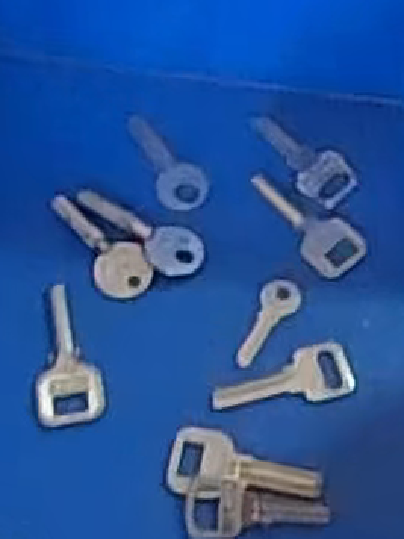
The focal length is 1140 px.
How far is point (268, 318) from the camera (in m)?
0.424
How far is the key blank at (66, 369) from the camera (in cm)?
41.3
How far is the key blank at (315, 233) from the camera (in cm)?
44.6
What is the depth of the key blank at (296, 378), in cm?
41.3
